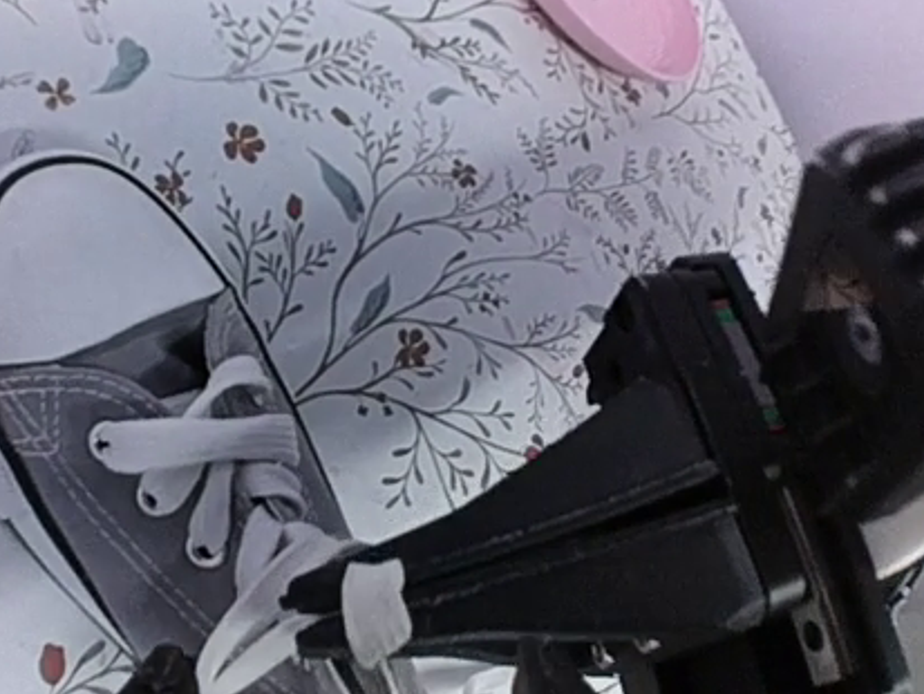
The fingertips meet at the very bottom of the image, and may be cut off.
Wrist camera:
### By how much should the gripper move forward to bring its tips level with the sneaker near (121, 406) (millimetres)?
Roughly 76 mm.

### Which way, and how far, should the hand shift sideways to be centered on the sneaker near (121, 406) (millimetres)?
53 mm to the left, approximately.

